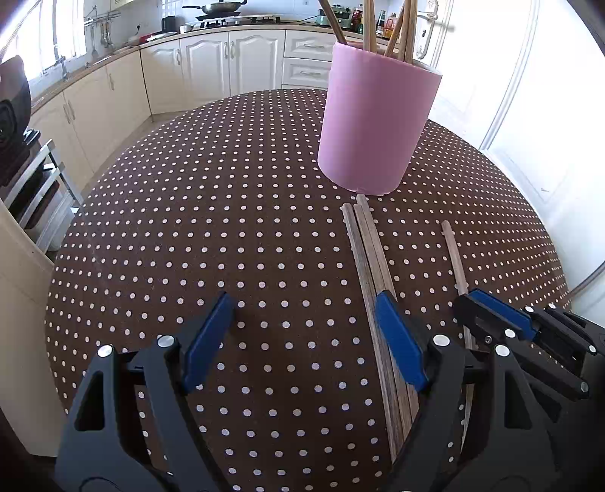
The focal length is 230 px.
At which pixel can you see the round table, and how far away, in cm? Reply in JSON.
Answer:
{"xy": [227, 227], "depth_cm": 14.3}

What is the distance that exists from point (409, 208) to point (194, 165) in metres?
0.181

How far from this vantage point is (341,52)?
10.8 cm

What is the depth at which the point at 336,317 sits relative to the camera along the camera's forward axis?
115mm

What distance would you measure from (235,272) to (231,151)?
0.397 feet

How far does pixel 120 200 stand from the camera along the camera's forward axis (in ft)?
0.488

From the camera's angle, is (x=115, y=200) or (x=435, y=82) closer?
(x=435, y=82)

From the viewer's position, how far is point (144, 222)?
0.138 metres

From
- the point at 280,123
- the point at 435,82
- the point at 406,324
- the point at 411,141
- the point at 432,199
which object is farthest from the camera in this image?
the point at 280,123

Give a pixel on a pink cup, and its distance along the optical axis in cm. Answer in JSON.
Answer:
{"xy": [378, 125], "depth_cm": 13.0}

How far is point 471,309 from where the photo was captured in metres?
0.105

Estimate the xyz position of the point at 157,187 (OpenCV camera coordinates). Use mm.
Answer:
(-119, -37, 159)

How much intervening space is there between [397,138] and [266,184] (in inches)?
3.91

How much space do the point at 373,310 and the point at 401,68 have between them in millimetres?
136

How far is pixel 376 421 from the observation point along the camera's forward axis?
0.082 meters

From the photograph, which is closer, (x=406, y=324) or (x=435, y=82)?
(x=406, y=324)

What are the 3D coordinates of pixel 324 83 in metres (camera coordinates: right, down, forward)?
(0.140, -1.060, 1.407)

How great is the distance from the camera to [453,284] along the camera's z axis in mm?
133

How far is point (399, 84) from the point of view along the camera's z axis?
0.106 meters
